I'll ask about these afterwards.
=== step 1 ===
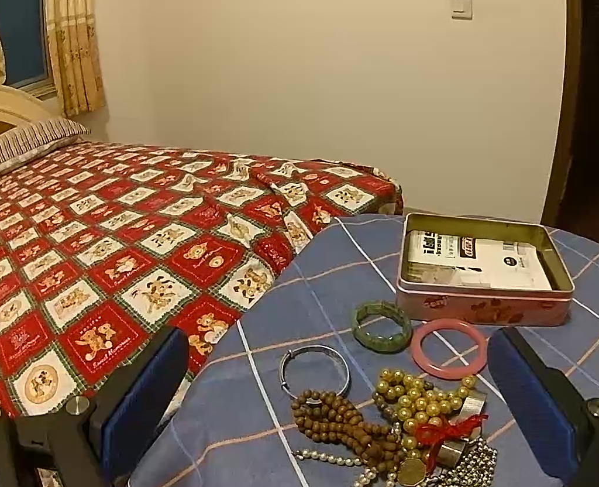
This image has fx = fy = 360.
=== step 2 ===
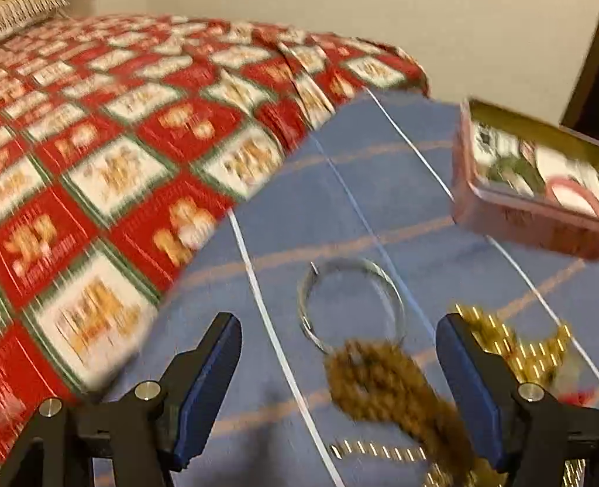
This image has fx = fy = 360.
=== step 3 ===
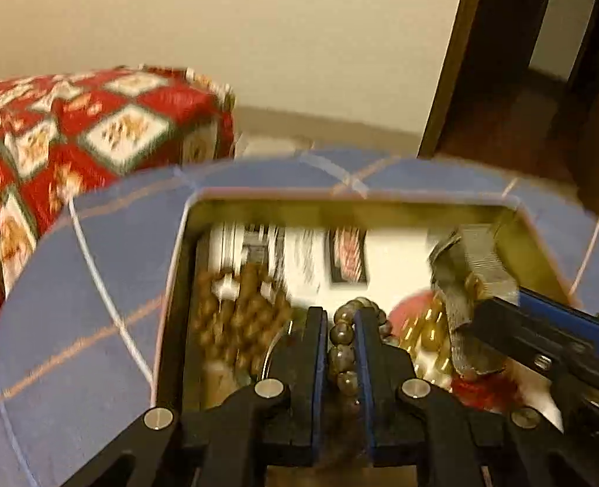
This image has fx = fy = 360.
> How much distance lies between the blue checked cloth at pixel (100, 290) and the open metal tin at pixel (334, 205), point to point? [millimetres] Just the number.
143
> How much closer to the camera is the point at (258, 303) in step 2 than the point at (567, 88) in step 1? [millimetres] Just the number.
811
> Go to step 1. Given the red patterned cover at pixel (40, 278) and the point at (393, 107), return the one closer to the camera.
red patterned cover at pixel (40, 278)
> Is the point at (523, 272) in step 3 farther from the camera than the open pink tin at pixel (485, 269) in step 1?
No
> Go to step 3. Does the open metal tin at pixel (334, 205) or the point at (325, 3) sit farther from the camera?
point at (325, 3)
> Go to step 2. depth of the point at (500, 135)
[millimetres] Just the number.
329
